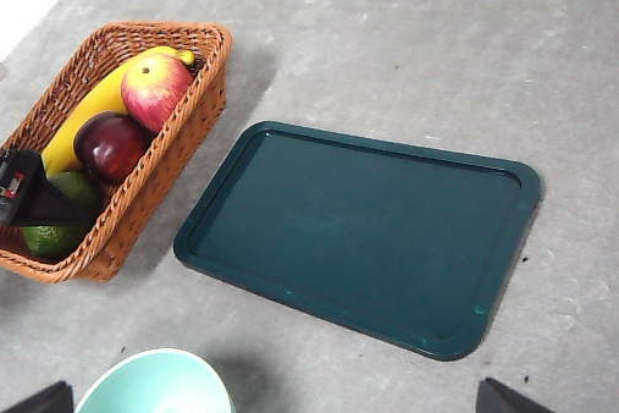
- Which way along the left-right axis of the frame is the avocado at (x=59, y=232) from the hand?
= left
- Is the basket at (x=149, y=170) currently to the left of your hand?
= Yes.
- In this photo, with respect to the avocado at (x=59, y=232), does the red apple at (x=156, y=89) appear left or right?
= right
